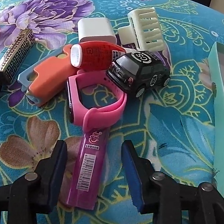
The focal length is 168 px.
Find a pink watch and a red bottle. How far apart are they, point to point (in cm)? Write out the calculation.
Pink watch: pixel (96, 103), depth ≈ 15.1 cm
Red bottle: pixel (96, 56), depth ≈ 14.5 cm
Gap in the image plane ≈ 4.1 cm
Depth gap = 15.1 − 14.5 = 0.6 cm
Straight-line distance = √(gap in the image plane² + depth gap²) = √(4.1² + 0.6²) = 4.1 cm
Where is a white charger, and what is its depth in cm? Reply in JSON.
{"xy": [96, 30], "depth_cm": 17.8}
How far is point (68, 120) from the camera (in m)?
0.141
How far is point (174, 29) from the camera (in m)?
0.218
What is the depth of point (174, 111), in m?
0.143
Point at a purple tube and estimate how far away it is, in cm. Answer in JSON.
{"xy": [90, 166], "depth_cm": 10.9}
